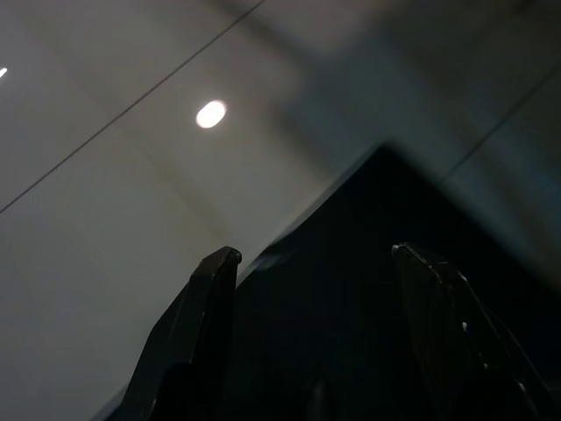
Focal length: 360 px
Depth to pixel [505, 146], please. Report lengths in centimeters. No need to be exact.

75 cm.

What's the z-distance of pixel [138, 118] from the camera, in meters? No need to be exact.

0.72 m.

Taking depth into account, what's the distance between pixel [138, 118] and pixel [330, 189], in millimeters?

415 mm.

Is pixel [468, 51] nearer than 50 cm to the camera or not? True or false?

False.

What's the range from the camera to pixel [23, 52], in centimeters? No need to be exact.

78 cm.

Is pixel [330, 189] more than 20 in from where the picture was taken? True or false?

True.

